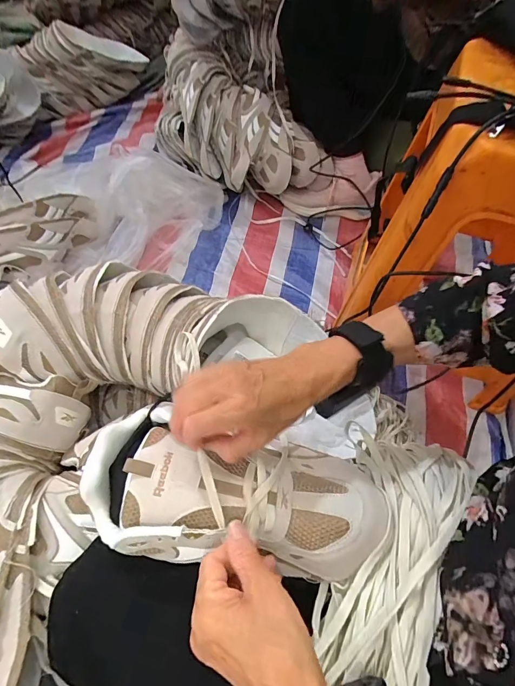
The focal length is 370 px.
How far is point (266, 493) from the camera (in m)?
0.303
